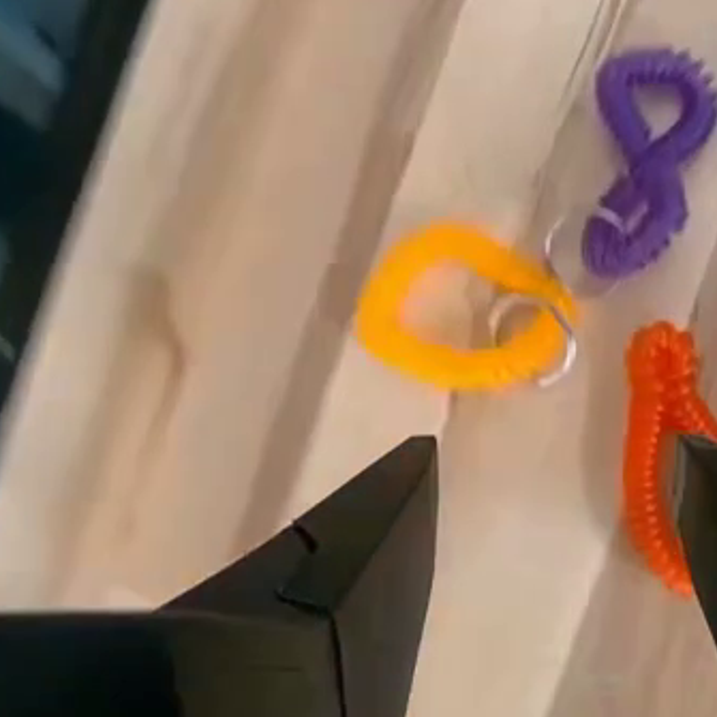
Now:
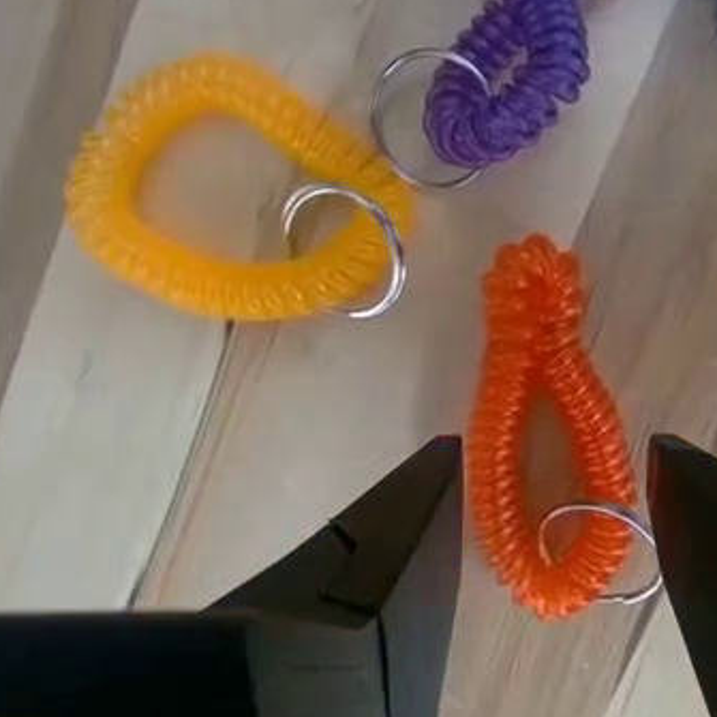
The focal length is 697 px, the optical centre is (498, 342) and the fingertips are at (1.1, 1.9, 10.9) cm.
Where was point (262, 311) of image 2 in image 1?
[475, 384]
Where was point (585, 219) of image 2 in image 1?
[694, 308]
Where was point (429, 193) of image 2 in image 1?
[586, 300]
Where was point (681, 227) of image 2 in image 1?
out of view
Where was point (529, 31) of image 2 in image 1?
[647, 190]
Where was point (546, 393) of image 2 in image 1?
[676, 429]
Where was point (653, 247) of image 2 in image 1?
out of view
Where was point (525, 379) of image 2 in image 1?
[660, 420]
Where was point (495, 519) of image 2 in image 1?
[643, 523]
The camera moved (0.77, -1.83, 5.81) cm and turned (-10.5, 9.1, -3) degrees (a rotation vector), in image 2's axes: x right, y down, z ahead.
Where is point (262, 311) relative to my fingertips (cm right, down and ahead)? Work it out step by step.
In image 1: (475, 384)
Lens distortion: small
Without the rotation = (475, 384) rotated by (10.5, -9.1, 3) degrees = (363, 251)
Shift in x = 363 - 262 = 101 px
Pixels from centre = 363 - 498 = -135 px
Depth = (focal length * move right - pixels from centre * move ahead) / shift = (697 * 0.77 - (-135) * 5.81) / 101 = (536.69 - (-784.35)) / 101 = 1321.04 / 101 = 13.1 cm
Right of the camera = (x - centre x) * depth / focal length = (262 - 498) * 13.1 / 697 = -4.4 cm
Down from the camera = (y - centre y) * depth / focal length = (311 - 342) * 13.1 / 697 = -0.6 cm
Offset = (right, down, depth) - fingertips = (-4.4, -0.6, 13.1) - (1.1, 1.9, 10.9) = (-5.5, -2.5, 2.2) cm
Between the fingers? no
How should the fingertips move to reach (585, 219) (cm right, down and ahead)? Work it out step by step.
In image 1: (694, 308)
Lens distortion: small
Without the rotation = (694, 308) rotated by (10.5, -9.1, 3) degrees = (587, 188)
Shift in y = 188 - 219 = -31 px
Pixels from centre = 188 - 342 = -154 px
Depth = (focal length * move down - pixels from centre * move ahead) / shift = (697 * (-1.83) - (-154) * 5.81) / (-31) = (-1275.51 - (-894.74)) / (-31) = -380.77 / (-31) = 12.3 cm
Right of the camera = (x - centre x) * depth / focal length = (585 - 498) * 12.3 / 697 = 1.5 cm
Down from the camera = (y - centre y) * depth / focal length = (219 - 342) * 12.3 / 697 = -2.2 cm
Offset = (right, down, depth) - fingertips = (1.5, -2.2, 12.3) - (1.1, 1.9, 10.9) = (0.4, -4.1, 1.4) cm
Between the fingers? no
